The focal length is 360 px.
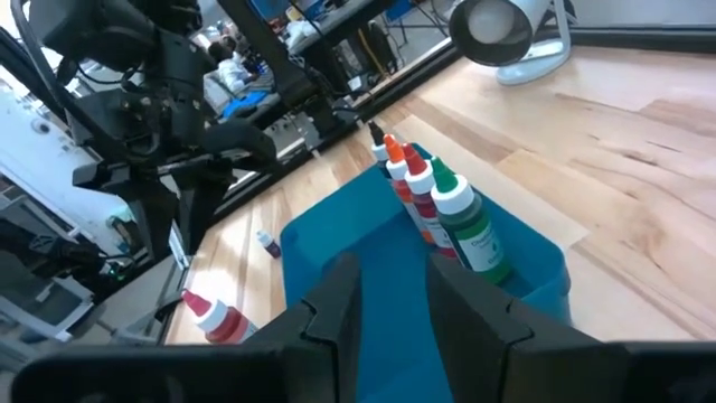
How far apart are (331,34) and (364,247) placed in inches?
41.45

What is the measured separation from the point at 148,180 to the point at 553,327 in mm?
356

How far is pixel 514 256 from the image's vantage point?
28.4 centimetres

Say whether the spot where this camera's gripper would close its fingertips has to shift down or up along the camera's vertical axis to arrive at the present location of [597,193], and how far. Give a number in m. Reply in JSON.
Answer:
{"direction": "up", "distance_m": 0.028}

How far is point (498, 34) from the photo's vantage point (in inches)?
18.86

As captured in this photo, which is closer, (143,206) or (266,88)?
(143,206)

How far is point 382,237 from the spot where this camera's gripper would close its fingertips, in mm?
318

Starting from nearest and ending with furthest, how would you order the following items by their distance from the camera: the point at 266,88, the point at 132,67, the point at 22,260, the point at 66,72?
1. the point at 66,72
2. the point at 132,67
3. the point at 22,260
4. the point at 266,88

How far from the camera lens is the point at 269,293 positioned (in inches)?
18.33

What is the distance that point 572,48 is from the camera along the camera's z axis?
516mm

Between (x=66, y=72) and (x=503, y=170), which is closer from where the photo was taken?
(x=66, y=72)

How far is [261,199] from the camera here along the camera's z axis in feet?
2.423

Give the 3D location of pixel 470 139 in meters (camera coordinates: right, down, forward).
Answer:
(0.148, -0.086, 0.482)

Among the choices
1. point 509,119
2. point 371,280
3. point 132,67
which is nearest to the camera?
point 132,67

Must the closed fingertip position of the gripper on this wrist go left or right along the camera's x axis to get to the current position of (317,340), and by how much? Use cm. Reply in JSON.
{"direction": "left", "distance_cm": 1.7}

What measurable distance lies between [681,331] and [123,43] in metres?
0.435

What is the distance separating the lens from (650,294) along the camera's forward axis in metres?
0.231

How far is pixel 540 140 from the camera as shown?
15.89 inches

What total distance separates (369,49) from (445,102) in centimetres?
247.2

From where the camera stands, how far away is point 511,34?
476 mm

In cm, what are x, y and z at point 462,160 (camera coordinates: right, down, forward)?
(13.0, -5.4, 45.7)

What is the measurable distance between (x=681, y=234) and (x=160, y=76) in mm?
430

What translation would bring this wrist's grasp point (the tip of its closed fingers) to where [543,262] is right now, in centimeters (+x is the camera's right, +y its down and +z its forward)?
(11.1, 2.0, 12.9)

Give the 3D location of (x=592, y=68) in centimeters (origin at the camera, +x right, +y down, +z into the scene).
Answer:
(29.4, -17.0, 45.4)

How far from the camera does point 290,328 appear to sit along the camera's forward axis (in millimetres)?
64

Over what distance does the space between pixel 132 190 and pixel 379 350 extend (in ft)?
0.842

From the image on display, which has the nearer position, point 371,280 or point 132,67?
point 132,67
